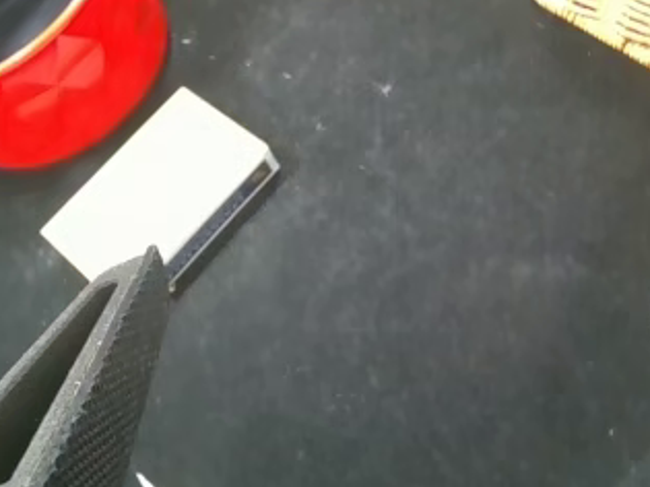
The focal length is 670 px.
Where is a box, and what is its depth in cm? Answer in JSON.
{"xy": [161, 184], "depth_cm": 30.2}
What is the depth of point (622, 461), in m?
0.238
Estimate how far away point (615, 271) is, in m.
0.261
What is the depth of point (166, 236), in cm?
29.2
